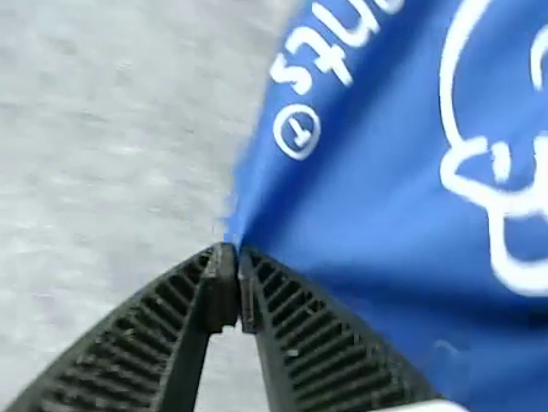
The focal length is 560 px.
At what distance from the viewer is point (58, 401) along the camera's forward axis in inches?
3.31

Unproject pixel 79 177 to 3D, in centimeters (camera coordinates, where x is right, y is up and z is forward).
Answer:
(-8.2, 1.2, 23.2)

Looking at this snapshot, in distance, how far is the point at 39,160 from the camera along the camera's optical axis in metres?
0.238

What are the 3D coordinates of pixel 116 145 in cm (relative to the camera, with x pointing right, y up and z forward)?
(-6.5, 2.5, 22.8)

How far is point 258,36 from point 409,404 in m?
0.162

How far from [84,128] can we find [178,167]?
0.048 m

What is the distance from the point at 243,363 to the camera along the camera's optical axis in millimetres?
205

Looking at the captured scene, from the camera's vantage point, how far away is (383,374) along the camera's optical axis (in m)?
0.091

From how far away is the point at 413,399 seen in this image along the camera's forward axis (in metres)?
0.086

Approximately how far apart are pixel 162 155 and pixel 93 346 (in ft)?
0.449

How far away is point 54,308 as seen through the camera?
0.754ft

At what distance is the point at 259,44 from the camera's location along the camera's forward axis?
213mm

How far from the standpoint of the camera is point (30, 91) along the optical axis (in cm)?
24.2

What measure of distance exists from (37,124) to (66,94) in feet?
0.063

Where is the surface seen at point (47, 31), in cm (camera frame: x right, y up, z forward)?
(-10.1, 7.8, 24.2)

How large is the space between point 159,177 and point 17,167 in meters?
0.069

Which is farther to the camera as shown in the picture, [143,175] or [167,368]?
[143,175]

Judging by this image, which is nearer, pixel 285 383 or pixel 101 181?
pixel 285 383

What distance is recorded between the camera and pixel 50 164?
236 mm

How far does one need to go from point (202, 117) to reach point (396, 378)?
0.490 feet

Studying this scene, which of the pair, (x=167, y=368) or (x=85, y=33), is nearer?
(x=167, y=368)
